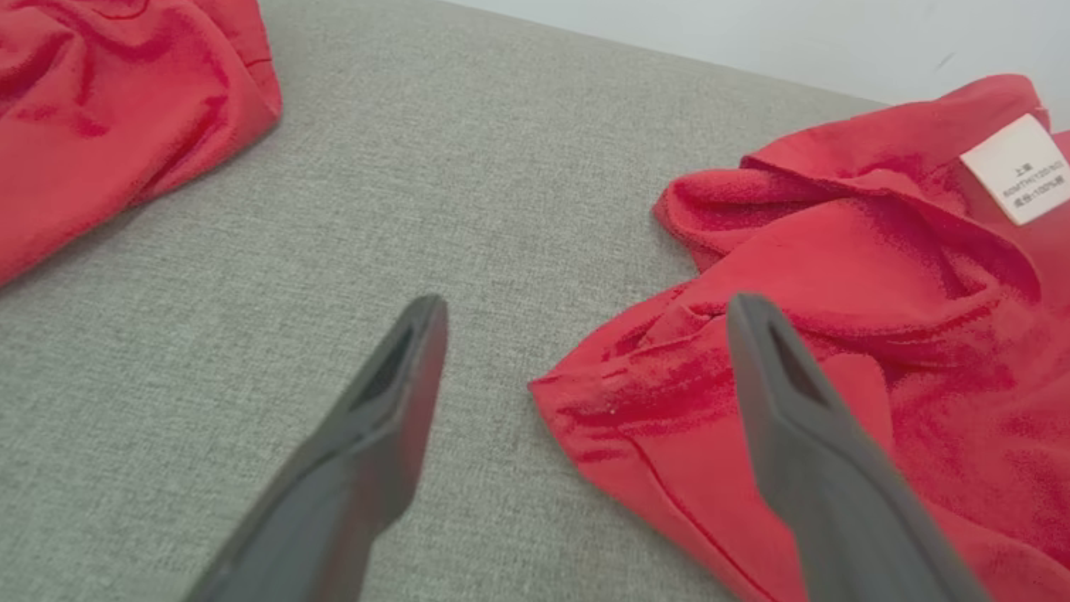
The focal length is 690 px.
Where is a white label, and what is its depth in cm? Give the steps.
Position in the image: (1015, 163)
Edges: (996, 134), (1048, 212)
Apparent size = √((1048 - 996)² + (212 - 134)²) = 94 px
Physical size ≈ 3.1 cm
Depth = focal length · physical size / apparent size = 690 · 3.1 / 94 = 22.8 cm
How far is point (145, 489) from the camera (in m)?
0.162
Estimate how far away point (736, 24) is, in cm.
58.3
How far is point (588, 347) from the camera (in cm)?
19.9
